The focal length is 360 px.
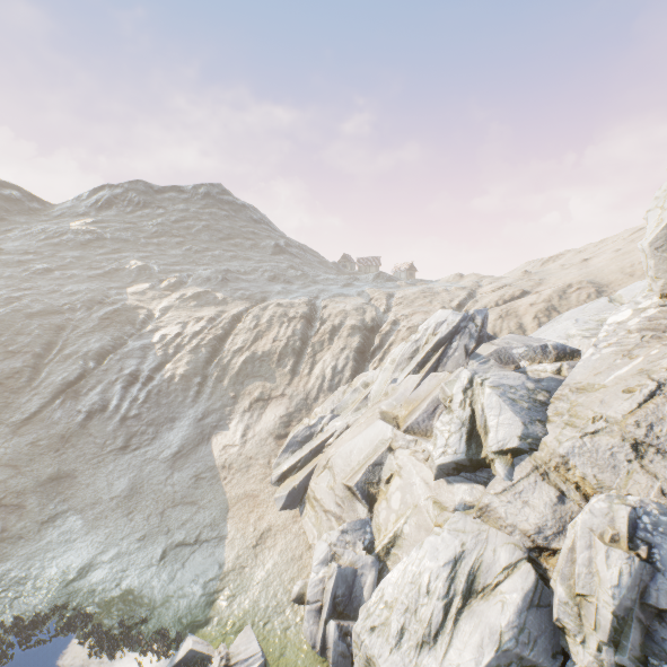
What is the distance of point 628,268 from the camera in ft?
124

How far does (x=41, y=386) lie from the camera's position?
3103cm

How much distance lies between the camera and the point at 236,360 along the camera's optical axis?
3616cm

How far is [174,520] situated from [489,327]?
28.5 meters

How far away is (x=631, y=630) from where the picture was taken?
8584mm

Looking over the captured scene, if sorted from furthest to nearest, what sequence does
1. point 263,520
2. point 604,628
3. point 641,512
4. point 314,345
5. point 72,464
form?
point 314,345
point 72,464
point 263,520
point 641,512
point 604,628

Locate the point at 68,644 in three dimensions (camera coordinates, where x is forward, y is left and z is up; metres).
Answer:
(14.10, 10.66, -12.50)

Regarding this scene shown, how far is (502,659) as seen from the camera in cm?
934

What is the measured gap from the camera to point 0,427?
87.8 ft

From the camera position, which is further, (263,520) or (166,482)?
(166,482)

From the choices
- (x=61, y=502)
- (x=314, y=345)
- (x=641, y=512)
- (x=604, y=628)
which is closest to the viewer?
(x=604, y=628)

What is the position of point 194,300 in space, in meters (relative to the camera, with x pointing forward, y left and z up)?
(51.05, 19.92, 4.66)

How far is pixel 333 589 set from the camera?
47.0 feet

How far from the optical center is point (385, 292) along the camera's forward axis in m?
53.4

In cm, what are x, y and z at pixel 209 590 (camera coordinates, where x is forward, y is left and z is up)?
(1629, 570, -1177)

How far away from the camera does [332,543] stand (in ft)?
54.2

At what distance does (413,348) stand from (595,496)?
602 inches

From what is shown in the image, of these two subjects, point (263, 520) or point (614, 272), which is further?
point (614, 272)

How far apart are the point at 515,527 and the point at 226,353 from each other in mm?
30574

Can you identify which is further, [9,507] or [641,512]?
[9,507]

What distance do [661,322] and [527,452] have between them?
761 cm

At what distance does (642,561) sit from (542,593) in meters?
2.98

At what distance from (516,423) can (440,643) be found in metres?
7.91
